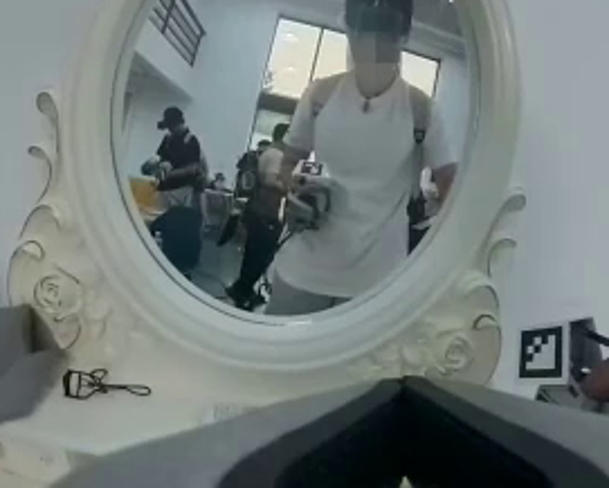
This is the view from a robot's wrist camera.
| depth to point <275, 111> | 42 cm |
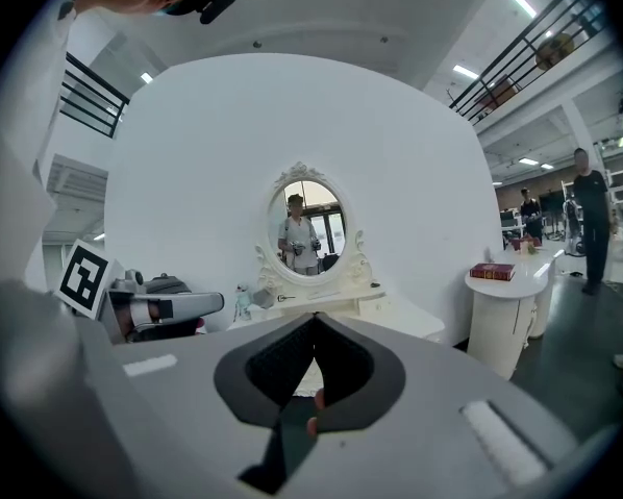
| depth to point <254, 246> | 90 cm |
